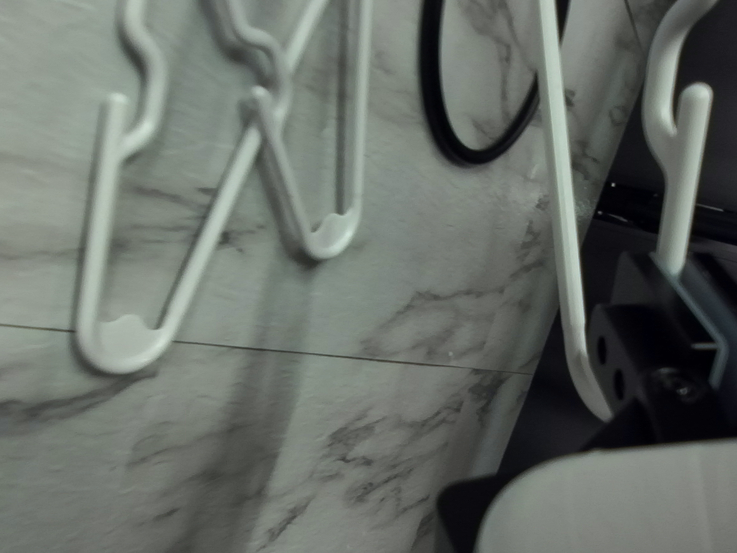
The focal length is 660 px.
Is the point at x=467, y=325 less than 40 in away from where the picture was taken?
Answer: Yes
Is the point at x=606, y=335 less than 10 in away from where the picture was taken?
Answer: Yes
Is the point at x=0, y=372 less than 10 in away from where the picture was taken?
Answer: Yes
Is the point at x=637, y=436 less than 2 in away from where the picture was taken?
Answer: No
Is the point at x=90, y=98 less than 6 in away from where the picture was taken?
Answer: No
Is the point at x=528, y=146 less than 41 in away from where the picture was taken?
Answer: Yes
